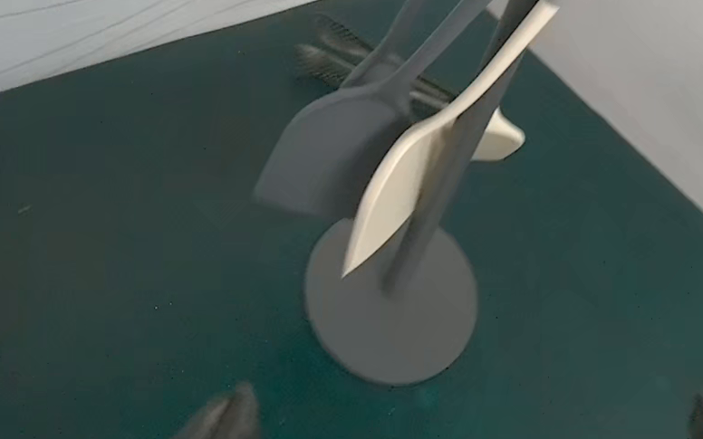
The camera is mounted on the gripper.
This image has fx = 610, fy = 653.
Judging by eye, the spot at (595, 345) is 20.2 inches from the camera.
The camera's distance to the spot at (424, 198) comes out to 15.5 inches.
The z-distance from the camera to the spot at (285, 424) is 17.5 inches.
In the real scene, the spot at (424, 198) and the spot at (595, 345) are separated by 9.0 inches, point to point.
Looking at the spot at (149, 117) and the spot at (380, 397), what sits nearer the lens is the spot at (380, 397).
From where the picture was taken, the spot at (510, 367) is about 19.3 inches away.
The camera sees the spot at (672, 338) at a depth of 20.8 inches.
